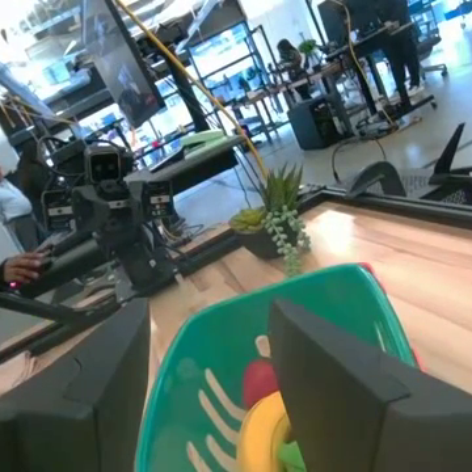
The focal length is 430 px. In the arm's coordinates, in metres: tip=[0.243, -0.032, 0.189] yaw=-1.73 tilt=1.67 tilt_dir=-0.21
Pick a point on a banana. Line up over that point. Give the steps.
Banana: at (264, 430)
Where the gripper would land: below the image
Offset right in the image: about -0.026 m
Offset up in the image: about 0.162 m
Image right, in the arm's axes = (cos(yaw), sin(yaw)) = (cos(-1.73), sin(-1.73)) = (-0.159, -0.987)
Image up, in the arm's axes = (-sin(yaw), cos(yaw)) = (0.987, -0.159)
Move = offset right * image right + offset up * image up = -0.026 * (-0.159, -0.987) + 0.162 * (0.987, -0.159) = (0.164, 0.000) m
Target = tip + move = (0.243, -0.032) + (0.164, 0.000) = (0.407, -0.032) m
Length of the move = sqrt(0.164^2 + 0.000^2) = 0.164 m
Lined up before moving (within 0.02 m)? 0.164 >= 0.02, so no
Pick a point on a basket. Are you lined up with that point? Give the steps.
Basket: at (194, 414)
Where the gripper would land: below the image
Offset right in the image: about -0.069 m
Offset up in the image: about 0.173 m
Image right, in the arm's axes = (cos(yaw), sin(yaw)) = (cos(-1.73), sin(-1.73)) = (-0.159, -0.987)
Image up, in the arm's axes = (-sin(yaw), cos(yaw)) = (0.987, -0.159)
Move = offset right * image right + offset up * image up = -0.069 * (-0.159, -0.987) + 0.173 * (0.987, -0.159) = (0.182, 0.041) m
Target = tip + move = (0.243, -0.032) + (0.182, 0.041) = (0.425, 0.009) m
Length of the move = sqrt(0.182^2 + 0.041^2) = 0.187 m
Lined up (within 0.02 m)? 0.187 >= 0.02, so no
